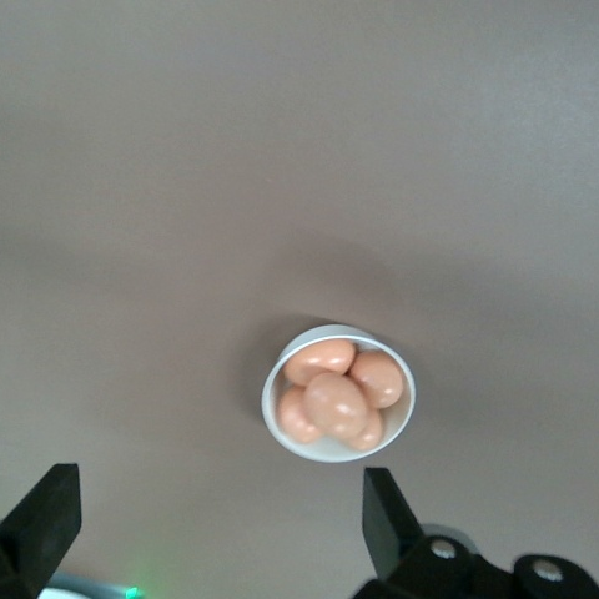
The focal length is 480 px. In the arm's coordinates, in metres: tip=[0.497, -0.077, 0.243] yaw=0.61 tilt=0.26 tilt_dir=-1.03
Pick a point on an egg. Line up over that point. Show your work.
Egg: at (333, 355)
Where the gripper would land: (245, 265)
Error right in the image ≈ 0.068 m
Error up in the image ≈ -0.062 m
Image right, in the arm's axes = (cos(yaw), sin(yaw)) = (cos(0.61), sin(0.61)) = (0.820, 0.573)
Image up, in the arm's axes = (-sin(yaw), cos(yaw)) = (-0.573, 0.820)
Move = error right × image right + error up × image up = 0.068 × (0.820, 0.573) + (-0.062) × (-0.573, 0.820) = (0.091, -0.012) m
New position = tip + move = (0.497, -0.077) + (0.091, -0.012) = (0.588, -0.089) m
Length of the move = √(0.091² + (-0.012)²) = 0.092 m
Lined up already (within 0.02 m)? 0.092 ≥ 0.02, so no
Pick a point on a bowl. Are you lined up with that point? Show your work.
Bowl: at (327, 449)
Where the gripper would land: (245, 265)
Error right in the image ≈ 0.066 m
Error up in the image ≈ -0.150 m
Image right, in the arm's axes = (cos(yaw), sin(yaw)) = (cos(0.61), sin(0.61)) = (0.820, 0.573)
Image up, in the arm's axes = (-sin(yaw), cos(yaw)) = (-0.573, 0.820)
Move = error right × image right + error up × image up = 0.066 × (0.820, 0.573) + (-0.150) × (-0.573, 0.820) = (0.140, -0.085) m
New position = tip + move = (0.497, -0.077) + (0.140, -0.085) = (0.637, -0.162) m
Length of the move = √(0.140² + (-0.085)²) = 0.164 m
Lined up (within 0.02 m)? 0.164 ≥ 0.02, so no
